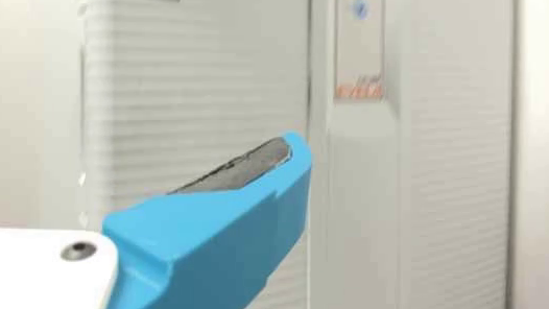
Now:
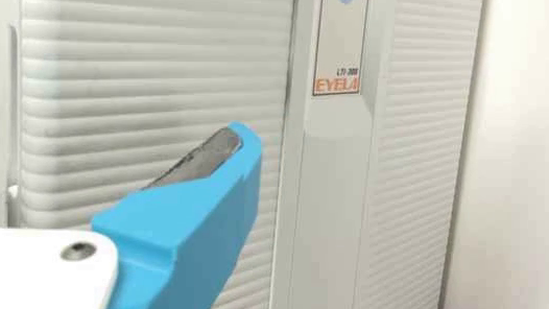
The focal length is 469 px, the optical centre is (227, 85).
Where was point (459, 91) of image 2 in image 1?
[497, 97]
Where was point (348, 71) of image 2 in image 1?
[369, 80]
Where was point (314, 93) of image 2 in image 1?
[336, 99]
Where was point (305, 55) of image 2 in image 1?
[323, 65]
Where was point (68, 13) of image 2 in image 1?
[120, 33]
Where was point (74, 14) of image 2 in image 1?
[125, 34]
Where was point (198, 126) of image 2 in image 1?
[230, 125]
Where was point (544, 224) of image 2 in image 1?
out of view
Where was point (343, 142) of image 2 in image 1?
[371, 145]
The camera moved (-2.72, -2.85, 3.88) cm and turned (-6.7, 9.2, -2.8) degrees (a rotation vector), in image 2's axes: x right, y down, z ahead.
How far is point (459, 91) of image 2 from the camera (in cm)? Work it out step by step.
Match in image 1: (497, 97)
Lens distortion: small
Without the rotation = (497, 97) rotated by (6.7, -9.2, 2.8) degrees = (405, 54)
Parallax in x = 405 - 459 = -54 px
Pixels from centre = 405 - 227 = 178 px
Depth = (focal length * move right - pixels from centre * move ahead) / parallax = (469 * (-2.72) - 178 * 3.88) / (-54) = (-1275.68 - 690.64) / (-54) = -1966.32 / (-54) = 36.4 cm
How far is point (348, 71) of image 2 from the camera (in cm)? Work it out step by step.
Match in image 1: (369, 80)
Lens distortion: small
Without the rotation = (369, 80) rotated by (6.7, -9.2, 2.8) degrees = (292, 31)
Parallax in x = 292 - 348 = -56 px
Pixels from centre = 292 - 227 = 65 px
Depth = (focal length * move right - pixels from centre * move ahead) / parallax = (469 * (-2.72) - 65 * 3.88) / (-56) = (-1275.68 - 252.2) / (-56) = -1527.88 / (-56) = 27.3 cm
